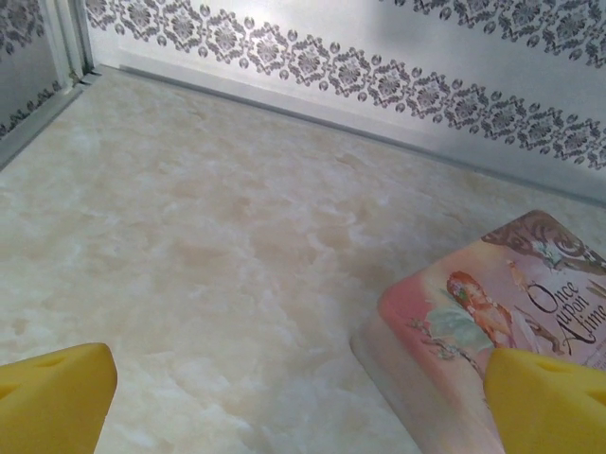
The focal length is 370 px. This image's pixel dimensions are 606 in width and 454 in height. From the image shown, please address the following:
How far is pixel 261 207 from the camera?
1.384 ft

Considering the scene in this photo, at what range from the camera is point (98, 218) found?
1.195 ft

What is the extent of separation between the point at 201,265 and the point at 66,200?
154 mm

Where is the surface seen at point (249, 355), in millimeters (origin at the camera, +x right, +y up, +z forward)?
(-39, -104, 311)

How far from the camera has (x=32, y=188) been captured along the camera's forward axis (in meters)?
0.370

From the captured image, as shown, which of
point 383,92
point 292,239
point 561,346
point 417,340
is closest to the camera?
point 417,340

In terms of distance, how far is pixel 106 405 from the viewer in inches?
3.62

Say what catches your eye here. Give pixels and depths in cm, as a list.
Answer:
- box (492,312): 28.6 cm

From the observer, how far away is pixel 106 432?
254 millimetres

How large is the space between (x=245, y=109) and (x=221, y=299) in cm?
31.1

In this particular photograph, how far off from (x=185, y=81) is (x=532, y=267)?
1.692ft

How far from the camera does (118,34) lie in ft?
1.726

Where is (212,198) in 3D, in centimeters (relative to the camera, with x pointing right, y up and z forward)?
(-9.3, 3.5, 41.4)

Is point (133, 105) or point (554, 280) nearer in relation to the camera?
point (554, 280)

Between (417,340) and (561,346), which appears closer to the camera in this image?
(417,340)

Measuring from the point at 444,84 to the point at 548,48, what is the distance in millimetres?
129

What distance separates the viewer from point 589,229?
53.6cm

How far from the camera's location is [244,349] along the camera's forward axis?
0.313 metres
